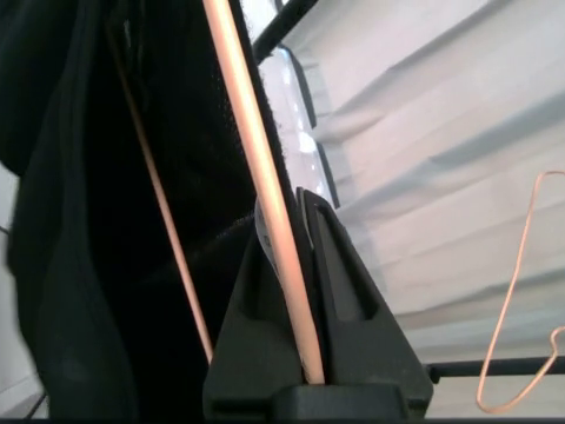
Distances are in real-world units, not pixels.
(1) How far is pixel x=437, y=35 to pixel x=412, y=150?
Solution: 0.40 m
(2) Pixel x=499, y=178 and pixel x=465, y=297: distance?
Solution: 0.40 m
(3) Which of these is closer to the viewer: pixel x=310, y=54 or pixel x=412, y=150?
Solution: Pixel x=412, y=150
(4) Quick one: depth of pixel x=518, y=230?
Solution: 1.18 m
